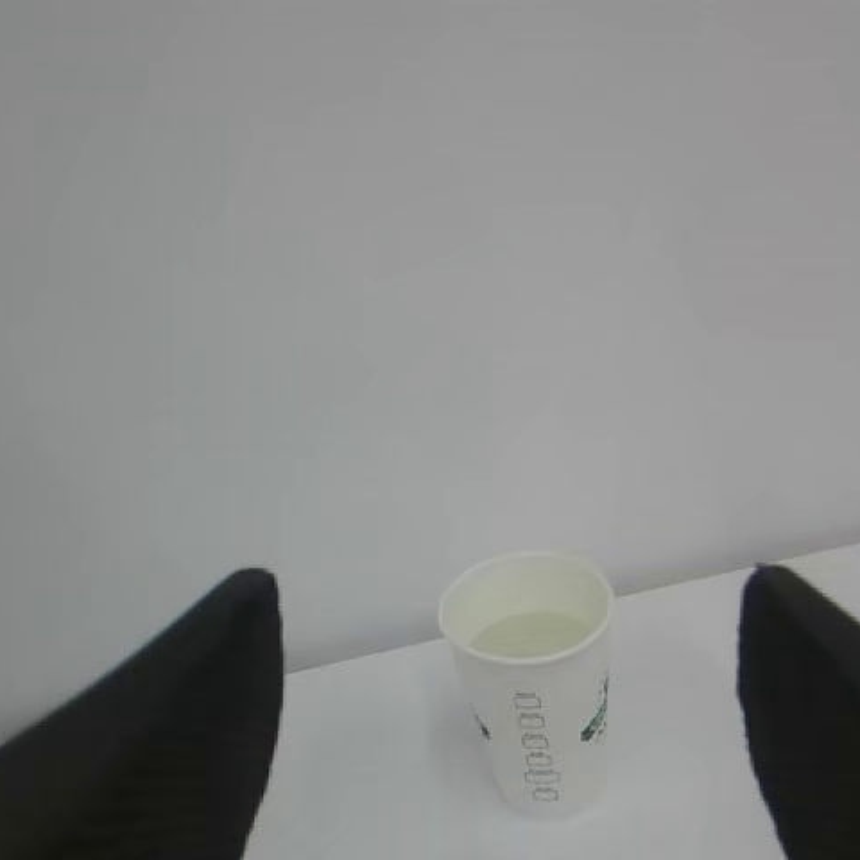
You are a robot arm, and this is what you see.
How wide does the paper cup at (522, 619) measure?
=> approximately 70 mm
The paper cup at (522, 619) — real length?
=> approximately 131 mm
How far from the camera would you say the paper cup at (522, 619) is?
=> approximately 471 mm
